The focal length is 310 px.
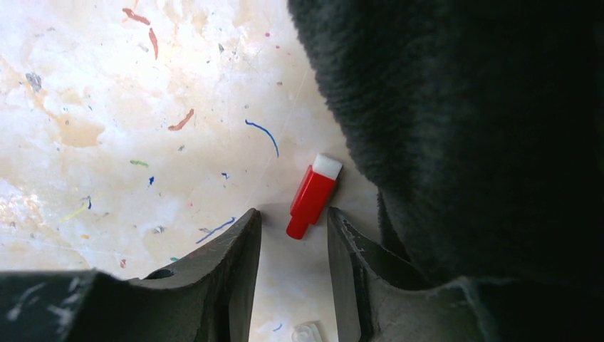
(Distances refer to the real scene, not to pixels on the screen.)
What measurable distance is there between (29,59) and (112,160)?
53mm

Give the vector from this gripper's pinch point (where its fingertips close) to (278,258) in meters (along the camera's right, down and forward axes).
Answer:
(-0.008, 0.024, 0.009)

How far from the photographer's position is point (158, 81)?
134 mm

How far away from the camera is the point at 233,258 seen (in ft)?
0.293

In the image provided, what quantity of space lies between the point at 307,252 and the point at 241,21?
0.111 m

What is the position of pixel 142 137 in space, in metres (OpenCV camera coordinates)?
(-0.073, -0.017, 0.141)

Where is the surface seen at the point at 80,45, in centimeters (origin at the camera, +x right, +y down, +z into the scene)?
(-9.5, -5.5, 13.0)

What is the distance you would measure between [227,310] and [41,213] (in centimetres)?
13.3

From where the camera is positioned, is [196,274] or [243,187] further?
[243,187]

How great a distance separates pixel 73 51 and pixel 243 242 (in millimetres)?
113

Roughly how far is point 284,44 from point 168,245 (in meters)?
0.112

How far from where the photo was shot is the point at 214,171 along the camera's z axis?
0.145 meters

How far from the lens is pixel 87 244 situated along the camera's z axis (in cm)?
15.5

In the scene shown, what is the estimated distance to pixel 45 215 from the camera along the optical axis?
150 mm

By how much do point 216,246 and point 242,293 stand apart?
0.017 metres

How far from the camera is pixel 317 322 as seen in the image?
16.9cm

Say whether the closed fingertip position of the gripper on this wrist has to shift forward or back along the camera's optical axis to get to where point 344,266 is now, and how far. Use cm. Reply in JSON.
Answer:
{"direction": "back", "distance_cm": 5.5}

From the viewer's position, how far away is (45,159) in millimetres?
143

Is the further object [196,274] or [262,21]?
[262,21]

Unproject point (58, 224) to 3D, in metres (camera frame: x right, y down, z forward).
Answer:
(-0.121, 0.025, 0.151)

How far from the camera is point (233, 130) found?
14.0 centimetres

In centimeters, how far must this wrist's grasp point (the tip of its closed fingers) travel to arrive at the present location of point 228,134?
4.9

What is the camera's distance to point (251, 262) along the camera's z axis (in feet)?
0.373

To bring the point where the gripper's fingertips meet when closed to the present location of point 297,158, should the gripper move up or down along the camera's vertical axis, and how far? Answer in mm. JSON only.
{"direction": "up", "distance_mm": 27}

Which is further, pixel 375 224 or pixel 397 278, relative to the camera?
pixel 375 224
